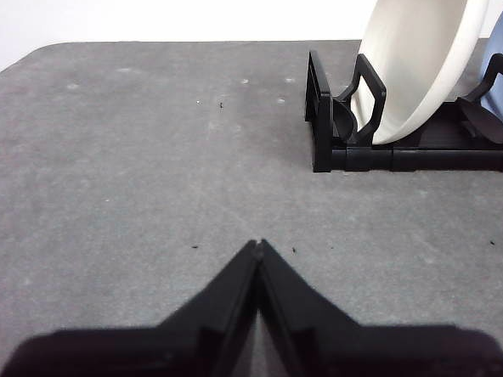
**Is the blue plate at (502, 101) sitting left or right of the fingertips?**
right

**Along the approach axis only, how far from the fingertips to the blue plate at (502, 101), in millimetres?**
304

